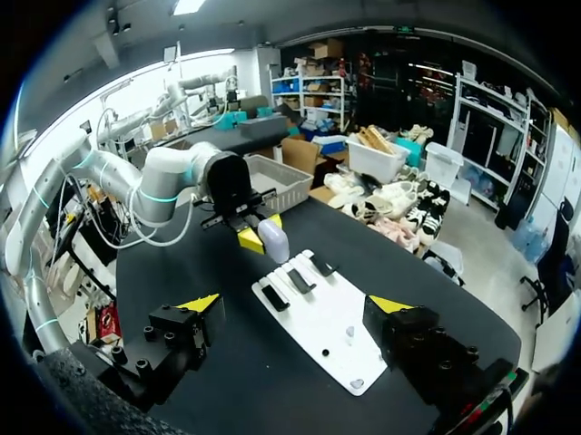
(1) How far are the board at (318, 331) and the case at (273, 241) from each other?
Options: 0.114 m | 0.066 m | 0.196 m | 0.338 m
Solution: 0.196 m
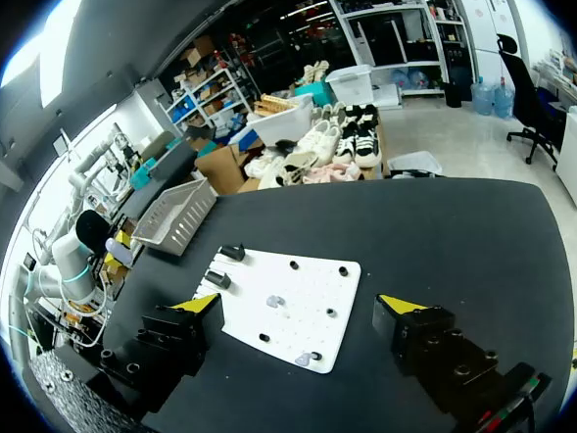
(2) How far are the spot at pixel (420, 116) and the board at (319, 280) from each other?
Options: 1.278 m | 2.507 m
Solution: 2.507 m
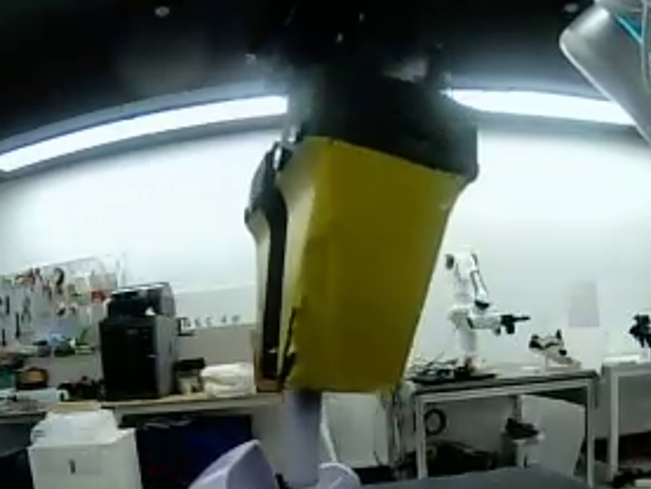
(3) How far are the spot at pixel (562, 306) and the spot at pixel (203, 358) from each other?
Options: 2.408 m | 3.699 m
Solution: 2.408 m
